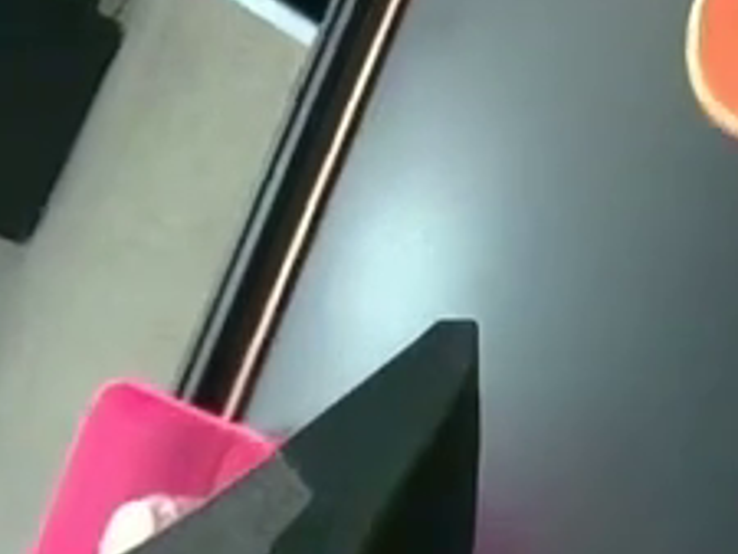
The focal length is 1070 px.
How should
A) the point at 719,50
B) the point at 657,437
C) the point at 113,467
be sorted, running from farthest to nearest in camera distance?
the point at 113,467 → the point at 657,437 → the point at 719,50

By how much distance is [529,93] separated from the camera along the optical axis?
42.5 centimetres

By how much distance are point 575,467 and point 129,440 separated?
19.2 cm

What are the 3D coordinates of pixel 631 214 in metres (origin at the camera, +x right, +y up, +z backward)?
(0.093, 0.022, -0.369)

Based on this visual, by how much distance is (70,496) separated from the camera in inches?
17.81

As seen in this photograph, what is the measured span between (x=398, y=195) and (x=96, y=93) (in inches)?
93.22

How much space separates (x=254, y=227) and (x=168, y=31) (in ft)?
7.134

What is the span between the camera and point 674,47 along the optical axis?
1.238ft

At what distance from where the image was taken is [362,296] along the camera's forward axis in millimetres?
459

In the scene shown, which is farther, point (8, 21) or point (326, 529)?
point (8, 21)

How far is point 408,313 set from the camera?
17.18 inches

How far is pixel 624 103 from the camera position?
38.7 centimetres

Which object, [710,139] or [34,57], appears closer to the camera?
[710,139]

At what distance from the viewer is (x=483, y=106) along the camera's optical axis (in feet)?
1.452

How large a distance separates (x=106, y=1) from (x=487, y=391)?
8.760ft

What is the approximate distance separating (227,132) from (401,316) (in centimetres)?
183.3

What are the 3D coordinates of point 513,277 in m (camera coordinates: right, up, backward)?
(0.055, 0.000, -0.400)

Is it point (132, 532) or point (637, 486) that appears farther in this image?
point (132, 532)

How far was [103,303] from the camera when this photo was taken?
91.94 inches

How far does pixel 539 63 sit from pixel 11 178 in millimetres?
2351

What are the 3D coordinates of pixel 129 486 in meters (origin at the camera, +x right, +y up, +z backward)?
(-0.095, -0.084, -0.461)

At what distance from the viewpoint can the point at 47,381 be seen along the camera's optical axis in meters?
2.387

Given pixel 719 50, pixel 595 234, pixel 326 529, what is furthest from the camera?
pixel 595 234
